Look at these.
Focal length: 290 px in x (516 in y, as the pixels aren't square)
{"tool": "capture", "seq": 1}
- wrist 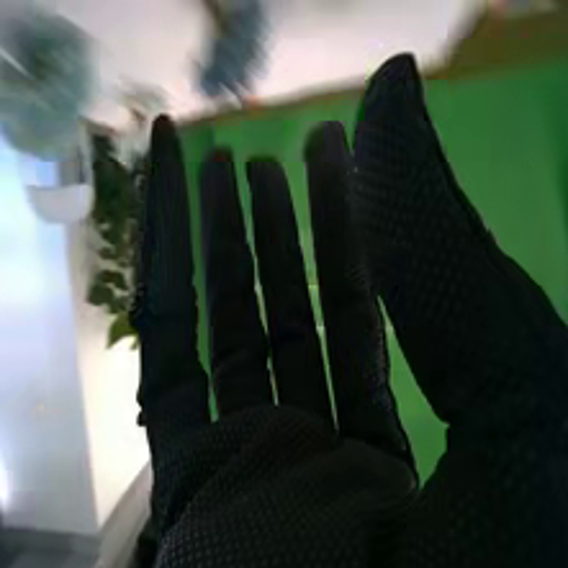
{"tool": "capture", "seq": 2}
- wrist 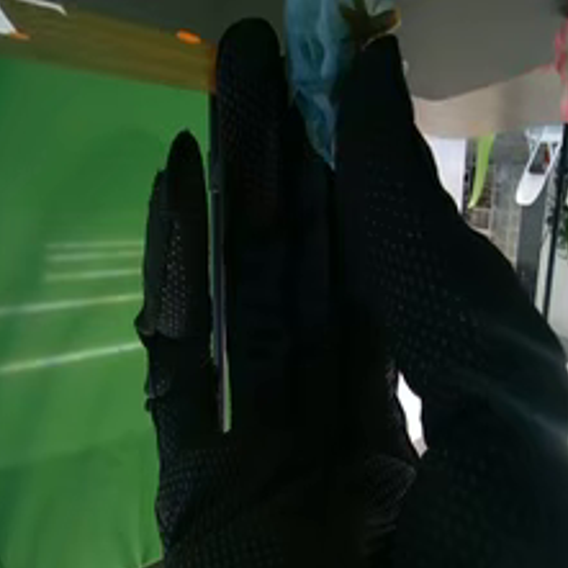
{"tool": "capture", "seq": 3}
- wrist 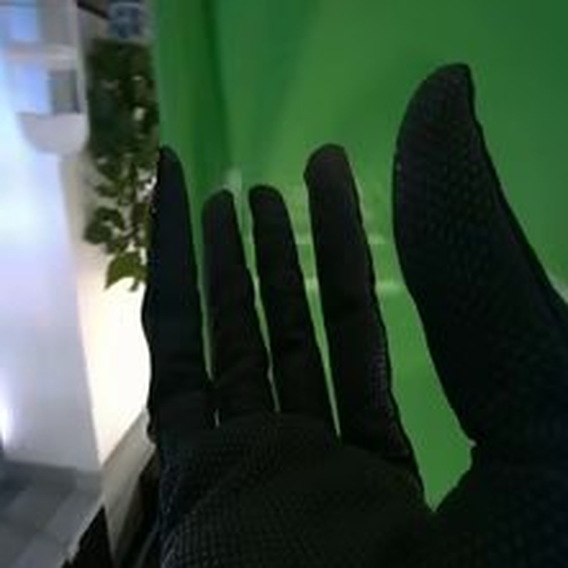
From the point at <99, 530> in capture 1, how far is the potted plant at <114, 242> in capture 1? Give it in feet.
5
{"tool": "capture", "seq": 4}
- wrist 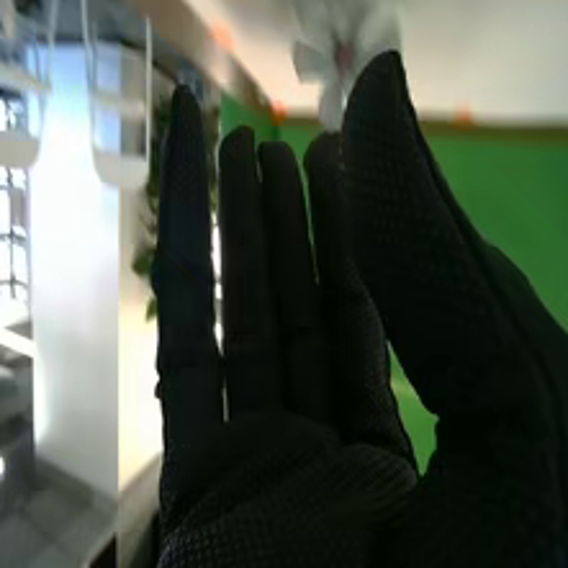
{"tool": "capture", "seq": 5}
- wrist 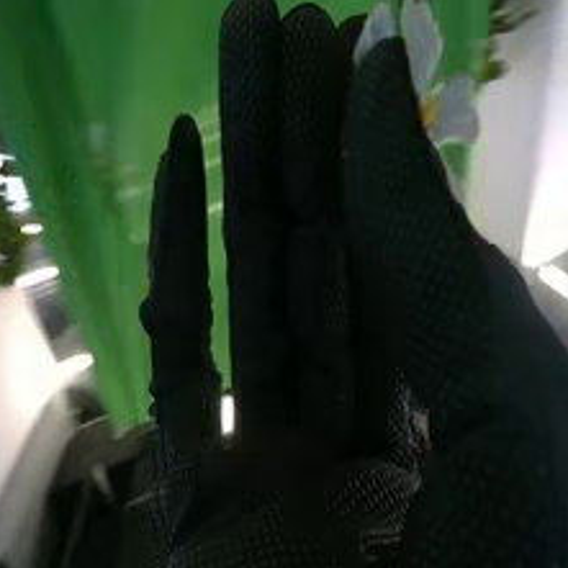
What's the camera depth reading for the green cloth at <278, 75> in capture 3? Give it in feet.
3
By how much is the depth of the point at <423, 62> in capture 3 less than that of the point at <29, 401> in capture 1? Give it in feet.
5
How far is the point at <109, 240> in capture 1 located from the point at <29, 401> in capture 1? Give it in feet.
3
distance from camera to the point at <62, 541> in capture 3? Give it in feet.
8
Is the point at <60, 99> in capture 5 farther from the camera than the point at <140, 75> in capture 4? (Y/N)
N
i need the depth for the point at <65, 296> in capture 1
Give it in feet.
8
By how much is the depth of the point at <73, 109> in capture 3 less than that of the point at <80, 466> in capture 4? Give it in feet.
2
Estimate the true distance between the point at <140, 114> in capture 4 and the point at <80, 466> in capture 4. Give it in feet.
6
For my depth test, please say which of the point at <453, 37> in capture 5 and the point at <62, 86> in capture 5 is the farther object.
point at <453, 37> in capture 5
